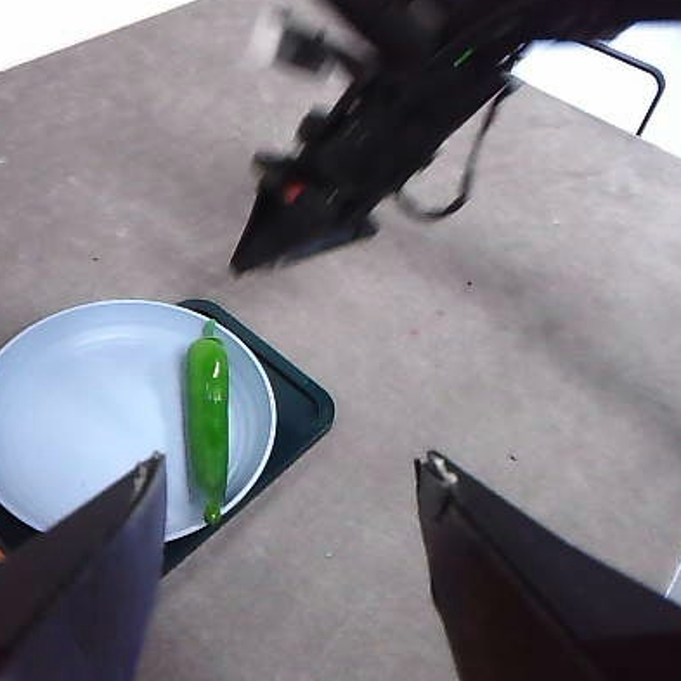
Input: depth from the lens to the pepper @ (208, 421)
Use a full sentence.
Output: From the lens, the pepper @ (208, 421) is about 53.7 cm away.
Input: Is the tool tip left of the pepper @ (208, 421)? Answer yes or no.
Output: no
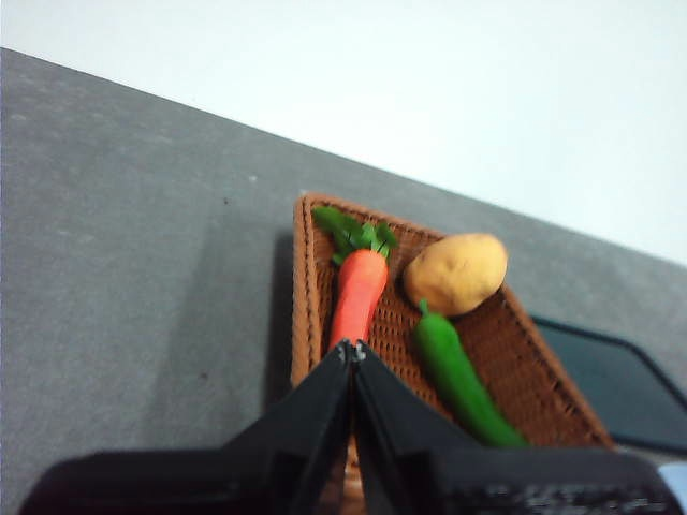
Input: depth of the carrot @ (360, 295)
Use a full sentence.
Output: From the lens, the carrot @ (360, 295) is about 35.2 cm away.
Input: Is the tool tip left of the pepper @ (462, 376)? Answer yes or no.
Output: yes
